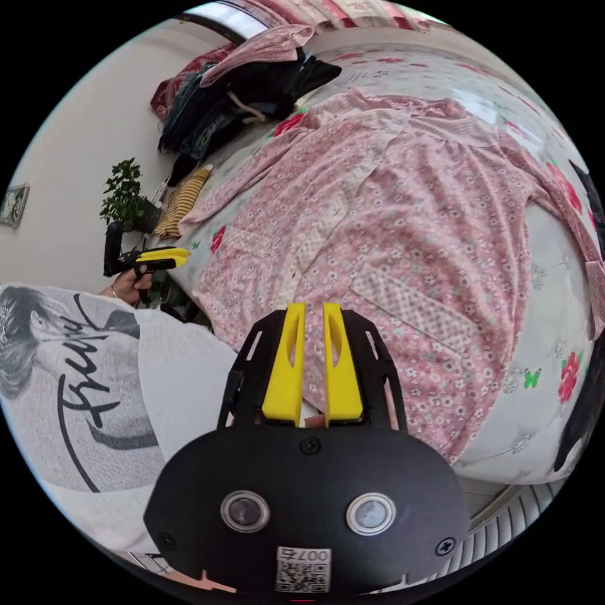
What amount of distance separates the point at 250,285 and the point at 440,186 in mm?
332

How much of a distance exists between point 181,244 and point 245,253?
399 millimetres

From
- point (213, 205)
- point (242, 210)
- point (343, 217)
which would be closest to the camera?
point (343, 217)

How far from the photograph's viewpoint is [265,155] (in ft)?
1.185

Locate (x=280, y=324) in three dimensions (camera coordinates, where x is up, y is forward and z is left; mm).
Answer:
(-8, 98, 12)

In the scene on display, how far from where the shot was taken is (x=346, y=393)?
0.210 ft

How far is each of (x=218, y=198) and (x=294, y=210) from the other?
314mm

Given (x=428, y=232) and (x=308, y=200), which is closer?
(x=428, y=232)

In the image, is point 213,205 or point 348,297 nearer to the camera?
point 348,297

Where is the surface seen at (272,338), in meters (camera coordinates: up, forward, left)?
(-0.015, 0.089, 0.015)

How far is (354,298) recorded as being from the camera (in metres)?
0.213

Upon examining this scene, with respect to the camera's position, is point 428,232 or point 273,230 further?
point 273,230

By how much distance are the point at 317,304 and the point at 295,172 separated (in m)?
0.261

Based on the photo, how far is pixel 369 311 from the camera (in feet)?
0.668

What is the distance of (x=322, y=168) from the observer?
0.818 ft

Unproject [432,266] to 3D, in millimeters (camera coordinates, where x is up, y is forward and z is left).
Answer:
(49, 167, -148)

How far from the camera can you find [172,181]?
0.783 m

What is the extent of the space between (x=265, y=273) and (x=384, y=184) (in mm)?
230

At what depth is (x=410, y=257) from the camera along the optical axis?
0.601 feet

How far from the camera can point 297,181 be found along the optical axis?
274 millimetres

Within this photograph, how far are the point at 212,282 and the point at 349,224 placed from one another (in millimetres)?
296

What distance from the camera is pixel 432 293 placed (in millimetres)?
169

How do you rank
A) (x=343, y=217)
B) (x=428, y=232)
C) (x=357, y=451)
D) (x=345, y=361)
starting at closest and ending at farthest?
(x=357, y=451) < (x=345, y=361) < (x=428, y=232) < (x=343, y=217)
